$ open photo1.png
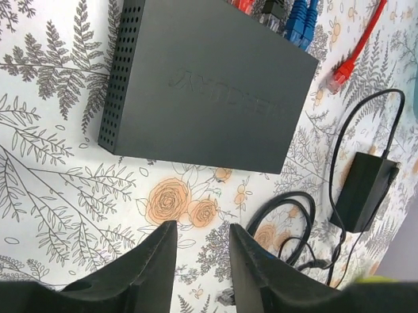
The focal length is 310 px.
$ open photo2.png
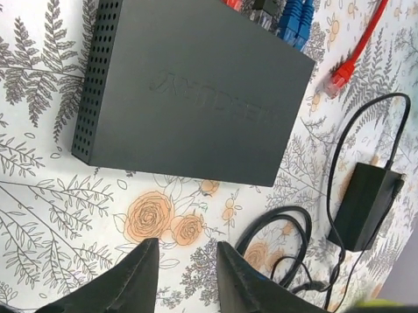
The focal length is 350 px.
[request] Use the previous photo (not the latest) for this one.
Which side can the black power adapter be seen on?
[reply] right
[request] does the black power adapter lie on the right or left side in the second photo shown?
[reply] right
